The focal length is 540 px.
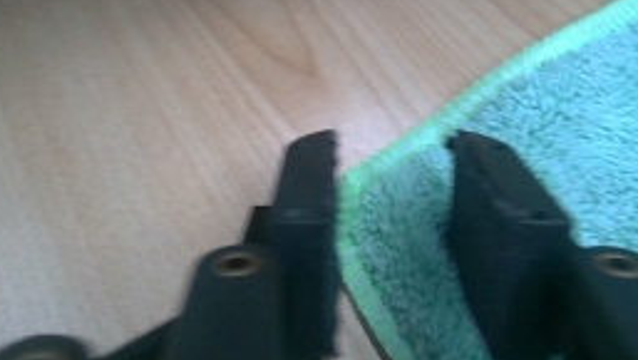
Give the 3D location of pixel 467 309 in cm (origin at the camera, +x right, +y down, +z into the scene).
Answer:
(2.4, 2.1, 8.7)

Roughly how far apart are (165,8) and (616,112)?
118 mm

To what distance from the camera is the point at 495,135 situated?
0.392ft

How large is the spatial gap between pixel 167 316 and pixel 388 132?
61 mm

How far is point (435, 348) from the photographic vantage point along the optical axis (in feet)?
0.315

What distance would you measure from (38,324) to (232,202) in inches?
1.69

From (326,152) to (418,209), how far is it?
0.020 m

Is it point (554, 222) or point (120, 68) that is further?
point (120, 68)

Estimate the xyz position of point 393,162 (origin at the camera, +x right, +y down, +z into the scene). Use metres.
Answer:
(0.015, -0.003, 0.104)

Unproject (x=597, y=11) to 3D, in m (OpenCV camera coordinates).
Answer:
(0.075, -0.046, 0.139)

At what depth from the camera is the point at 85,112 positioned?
0.424ft

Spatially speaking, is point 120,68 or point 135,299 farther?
point 120,68

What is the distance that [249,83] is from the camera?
13.2 cm

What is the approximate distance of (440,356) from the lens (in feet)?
0.312

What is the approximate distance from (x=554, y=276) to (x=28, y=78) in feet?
0.416

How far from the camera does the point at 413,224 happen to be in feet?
0.313

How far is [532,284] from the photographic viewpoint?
7.3 cm

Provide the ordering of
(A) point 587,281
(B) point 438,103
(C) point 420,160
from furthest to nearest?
(B) point 438,103
(C) point 420,160
(A) point 587,281

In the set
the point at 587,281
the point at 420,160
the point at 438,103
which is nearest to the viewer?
the point at 587,281

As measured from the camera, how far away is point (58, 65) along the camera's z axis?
0.136m

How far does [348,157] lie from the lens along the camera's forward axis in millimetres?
117

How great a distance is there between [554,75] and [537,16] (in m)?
0.020
